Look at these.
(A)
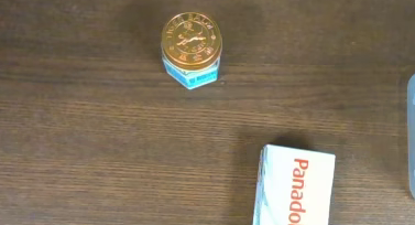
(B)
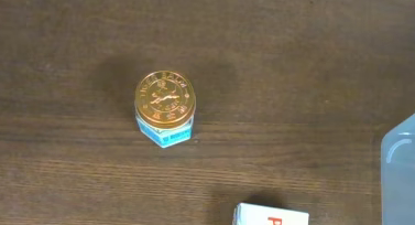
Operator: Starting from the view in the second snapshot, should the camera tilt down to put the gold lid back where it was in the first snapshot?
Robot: yes
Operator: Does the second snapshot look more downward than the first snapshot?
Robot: no
